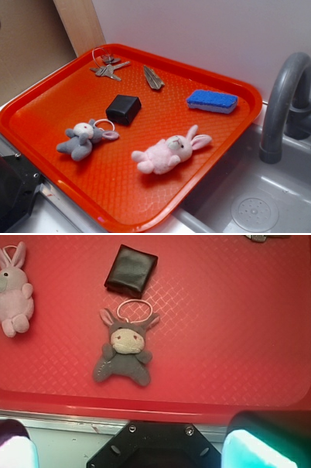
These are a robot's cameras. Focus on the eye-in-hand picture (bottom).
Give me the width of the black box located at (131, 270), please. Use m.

About 0.041 meters

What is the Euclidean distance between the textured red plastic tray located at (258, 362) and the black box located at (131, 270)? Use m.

About 0.176 meters

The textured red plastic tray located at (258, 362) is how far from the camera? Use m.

About 0.282 meters

